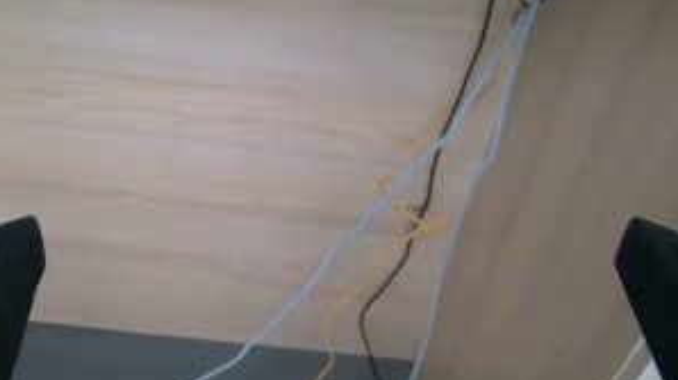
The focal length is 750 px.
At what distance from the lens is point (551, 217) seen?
74.0 cm

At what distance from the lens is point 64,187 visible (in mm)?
1035

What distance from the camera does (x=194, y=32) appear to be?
888 millimetres

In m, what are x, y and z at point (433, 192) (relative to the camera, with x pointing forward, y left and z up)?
(1.024, -0.124, -0.006)

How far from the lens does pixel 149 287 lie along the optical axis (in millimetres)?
1166

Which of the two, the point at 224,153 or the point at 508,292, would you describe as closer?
the point at 508,292

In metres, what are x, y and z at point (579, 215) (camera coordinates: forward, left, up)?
(0.681, -0.209, -0.024)

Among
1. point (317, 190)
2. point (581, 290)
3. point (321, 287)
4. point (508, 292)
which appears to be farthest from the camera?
point (321, 287)

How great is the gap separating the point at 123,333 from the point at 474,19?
73.9 centimetres

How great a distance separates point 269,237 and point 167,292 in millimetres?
207

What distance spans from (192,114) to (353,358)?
1.654 feet

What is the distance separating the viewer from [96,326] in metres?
1.22

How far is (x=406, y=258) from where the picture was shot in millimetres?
1104

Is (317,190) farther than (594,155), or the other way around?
(317,190)

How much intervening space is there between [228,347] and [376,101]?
0.51 meters

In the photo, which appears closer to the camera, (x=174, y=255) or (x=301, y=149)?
(x=301, y=149)

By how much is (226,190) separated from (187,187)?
5.3cm

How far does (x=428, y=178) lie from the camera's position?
1.01 meters

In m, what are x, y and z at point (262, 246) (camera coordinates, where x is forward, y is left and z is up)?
(1.101, 0.110, -0.085)

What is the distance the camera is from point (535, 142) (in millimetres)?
811

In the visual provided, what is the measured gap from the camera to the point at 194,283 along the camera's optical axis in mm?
1156

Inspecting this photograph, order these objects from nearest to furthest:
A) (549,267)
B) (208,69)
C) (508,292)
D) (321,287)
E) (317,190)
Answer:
(549,267)
(508,292)
(208,69)
(317,190)
(321,287)

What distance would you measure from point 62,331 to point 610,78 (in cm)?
92.8
